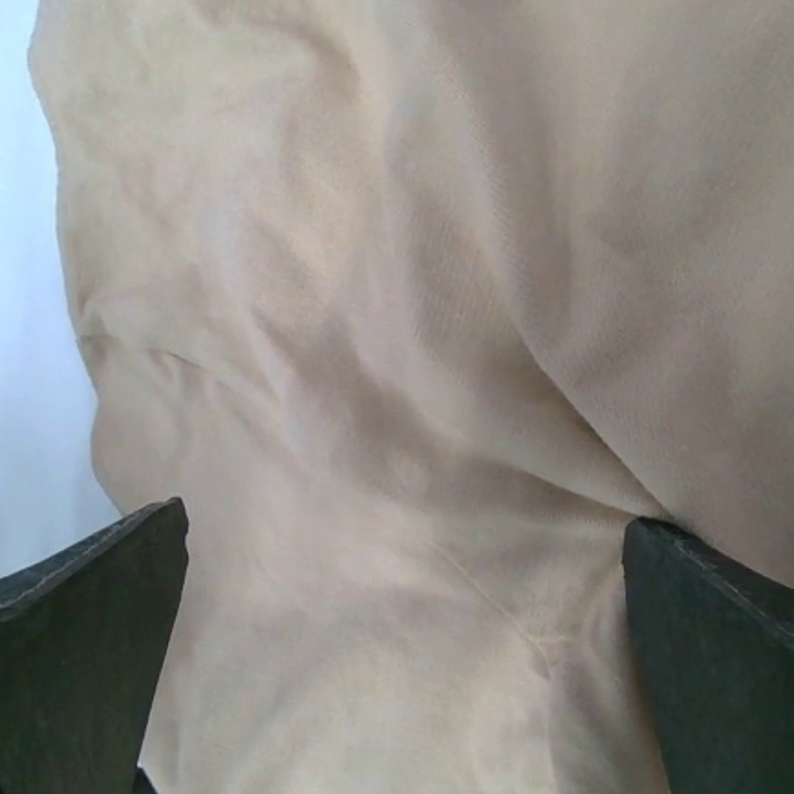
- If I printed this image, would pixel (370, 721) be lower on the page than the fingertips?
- Yes.
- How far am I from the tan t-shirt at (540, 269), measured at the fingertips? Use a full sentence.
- The Euclidean distance from the gripper fingertips to the tan t-shirt is 0.056 metres.
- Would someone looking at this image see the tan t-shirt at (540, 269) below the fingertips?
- No.
